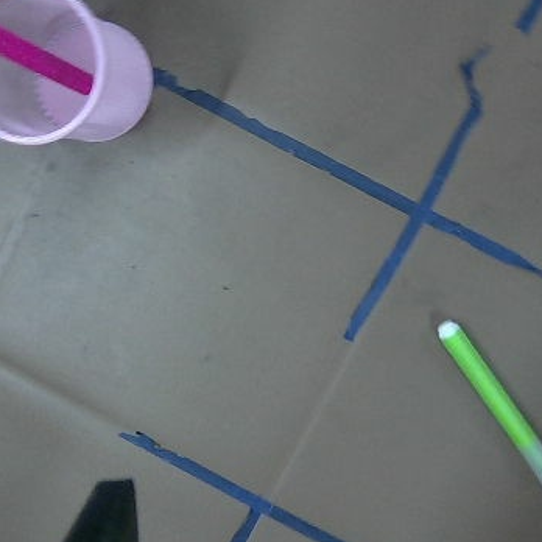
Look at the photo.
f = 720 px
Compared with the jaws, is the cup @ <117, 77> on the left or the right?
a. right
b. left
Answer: b. left
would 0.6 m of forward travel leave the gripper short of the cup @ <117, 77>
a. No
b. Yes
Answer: a. No
